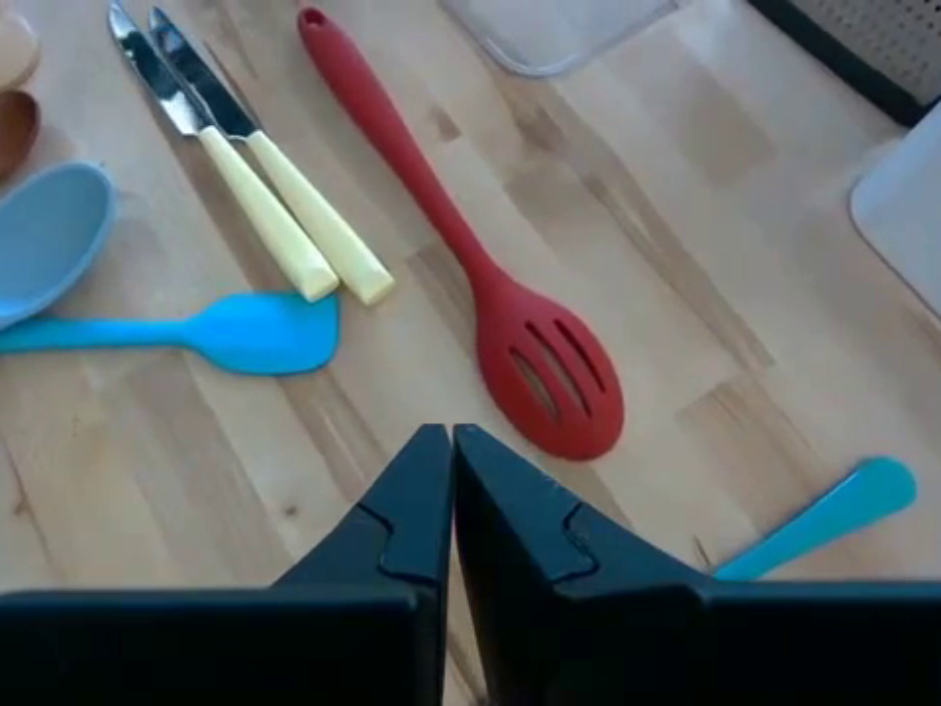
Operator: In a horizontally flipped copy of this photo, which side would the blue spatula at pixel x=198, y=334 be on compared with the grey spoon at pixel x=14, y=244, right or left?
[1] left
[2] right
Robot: [1]
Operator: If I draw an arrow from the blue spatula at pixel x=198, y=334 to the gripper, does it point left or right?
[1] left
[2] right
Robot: [2]
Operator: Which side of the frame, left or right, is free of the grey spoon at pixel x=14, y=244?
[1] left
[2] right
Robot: [2]
